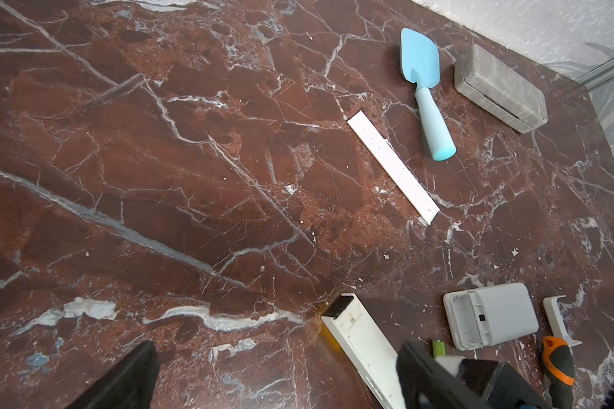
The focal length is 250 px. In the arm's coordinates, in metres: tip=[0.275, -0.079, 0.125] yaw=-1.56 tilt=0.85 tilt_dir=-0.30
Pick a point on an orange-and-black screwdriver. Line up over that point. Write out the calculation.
Orange-and-black screwdriver: at (557, 368)
Going straight down, the gripper lands at: (226, 332)
Error right in the picture ≈ 0.371 m
Error up in the picture ≈ -0.046 m
Picture right, in the arm's axes = (cos(yaw), sin(yaw)) = (cos(-1.56), sin(-1.56)) = (0.011, -1.000)
Picture up, in the arm's axes = (-sin(yaw), cos(yaw)) = (1.000, 0.011)
Move = error right × picture right + error up × picture up = 0.371 × (0.011, -1.000) + (-0.046) × (1.000, 0.011) = (-0.042, -0.372) m
New position = tip + move = (0.275, -0.079) + (-0.042, -0.372) = (0.233, -0.451) m
Length of the move = √((-0.042)² + (-0.372)²) = 0.374 m
Lined up before the move (within 0.02 m)? 0.374 ≥ 0.02, so no
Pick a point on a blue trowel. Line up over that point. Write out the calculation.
Blue trowel: at (422, 91)
Going straight down, the gripper lands at: (226, 332)
Error right in the picture ≈ 0.247 m
Error up in the picture ≈ 0.276 m
Picture right, in the arm's axes = (cos(yaw), sin(yaw)) = (cos(-1.56), sin(-1.56)) = (0.011, -1.000)
Picture up, in the arm's axes = (-sin(yaw), cos(yaw)) = (1.000, 0.011)
Move = error right × picture right + error up × picture up = 0.247 × (0.011, -1.000) + 0.276 × (1.000, 0.011) = (0.279, -0.244) m
New position = tip + move = (0.275, -0.079) + (0.279, -0.244) = (0.554, -0.323) m
Length of the move = √(0.279² + (-0.244)²) = 0.371 m
Lined up before the move (within 0.02 m)? 0.371 ≥ 0.02, so no
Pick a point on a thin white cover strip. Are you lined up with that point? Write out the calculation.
Thin white cover strip: at (392, 167)
Going straight down, the gripper lands at: (226, 332)
Error right in the picture ≈ 0.189 m
Error up in the picture ≈ 0.166 m
Picture right, in the arm's axes = (cos(yaw), sin(yaw)) = (cos(-1.56), sin(-1.56)) = (0.011, -1.000)
Picture up, in the arm's axes = (-sin(yaw), cos(yaw)) = (1.000, 0.011)
Move = error right × picture right + error up × picture up = 0.189 × (0.011, -1.000) + 0.166 × (1.000, 0.011) = (0.168, -0.187) m
New position = tip + move = (0.275, -0.079) + (0.168, -0.187) = (0.443, -0.266) m
Length of the move = √(0.168² + (-0.187)²) = 0.251 m
Lined up (within 0.02 m)? 0.251 ≥ 0.02, so no
